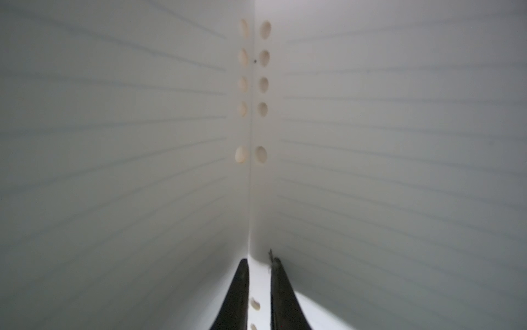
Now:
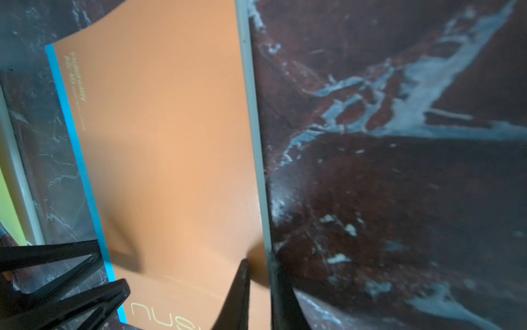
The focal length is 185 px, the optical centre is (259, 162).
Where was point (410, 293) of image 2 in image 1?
out of view
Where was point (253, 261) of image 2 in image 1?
moved
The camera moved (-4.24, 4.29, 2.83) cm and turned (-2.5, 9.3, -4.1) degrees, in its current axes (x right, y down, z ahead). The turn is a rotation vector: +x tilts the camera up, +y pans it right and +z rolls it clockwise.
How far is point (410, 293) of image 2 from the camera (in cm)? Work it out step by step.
In image 1: out of view, so can't triangulate
Estimated depth ~ 7.2 cm
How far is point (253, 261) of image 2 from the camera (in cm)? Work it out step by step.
In image 1: it moved, so can't triangulate
Estimated depth ~ 9.7 cm
